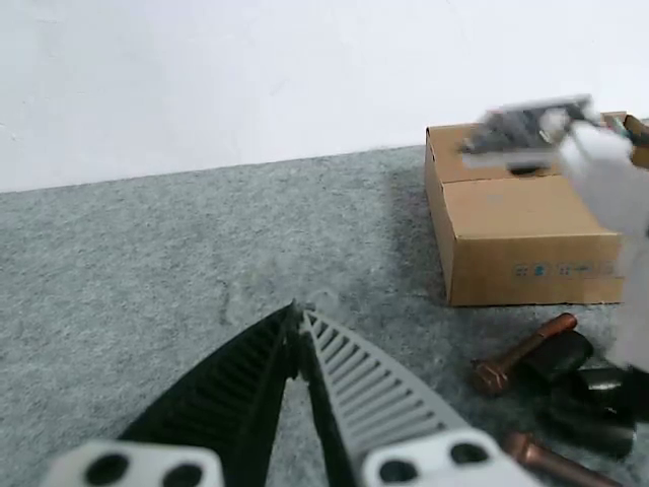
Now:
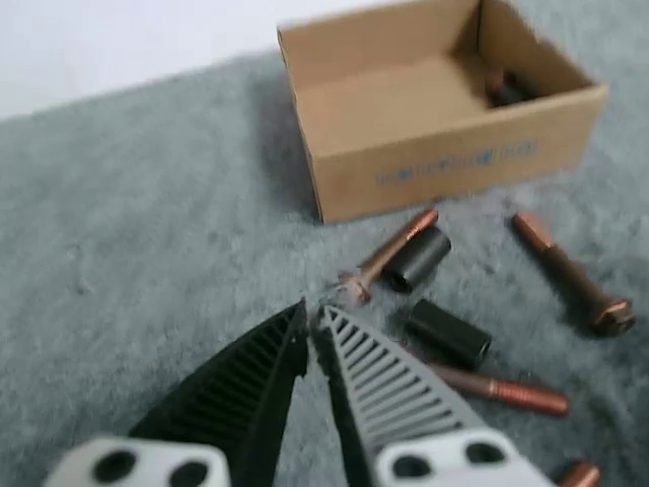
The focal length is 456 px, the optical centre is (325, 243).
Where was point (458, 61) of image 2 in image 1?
hidden
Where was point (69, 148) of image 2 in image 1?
[225, 204]
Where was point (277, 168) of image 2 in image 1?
[407, 249]
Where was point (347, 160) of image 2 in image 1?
[489, 250]
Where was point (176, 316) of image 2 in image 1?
hidden
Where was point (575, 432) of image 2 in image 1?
out of view
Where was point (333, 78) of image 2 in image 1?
[464, 179]
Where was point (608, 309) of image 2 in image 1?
out of view
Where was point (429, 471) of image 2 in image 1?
on the gripper
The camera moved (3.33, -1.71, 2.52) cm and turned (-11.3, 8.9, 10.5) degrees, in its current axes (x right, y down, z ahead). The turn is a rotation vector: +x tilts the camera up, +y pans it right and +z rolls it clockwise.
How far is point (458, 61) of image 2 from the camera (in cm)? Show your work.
In image 1: hidden, so can't triangulate
Depth ≈ 35.0 cm
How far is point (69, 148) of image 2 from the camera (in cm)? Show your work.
In image 1: (225, 204)
Lens distortion: small
Without the rotation = (225, 204) rotated by (11.3, -8.9, -10.5) degrees = (128, 134)
Parallax in x = 128 − 69 = 59 px
Pixels from centre = 128 − 325 = -197 px
Depth = (focal length × move right − pixels from centre × move ahead) / parallax = (456 × 3.33 − (-197) × 2.52) / 59 = (1518.48 − (-496.44)) / 59 = 2014.92 / 59 = 34.2 cm
